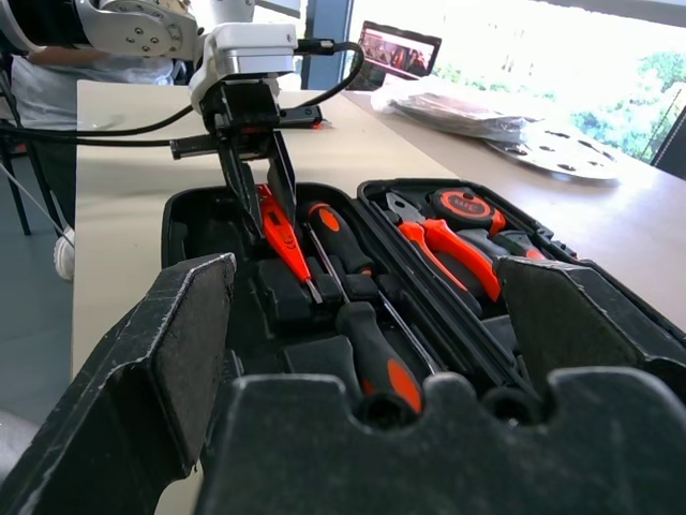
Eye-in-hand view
Camera distance of the spot at (x=296, y=197)? Tell me briefly. Answer: About 13.0 in from the camera.
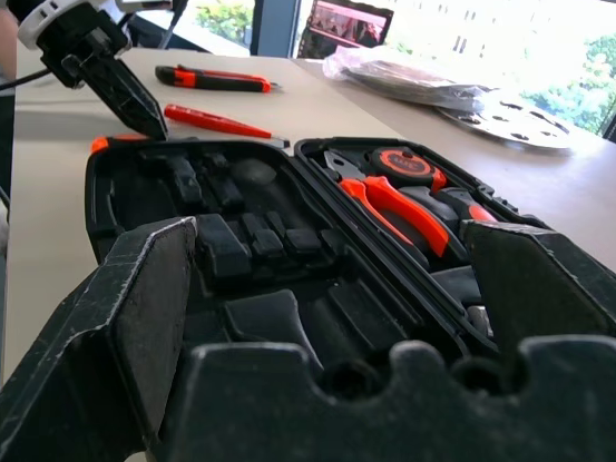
Camera distance of the spot at (x=318, y=159)? Tell me briefly. Answer: About 14.1 in from the camera.
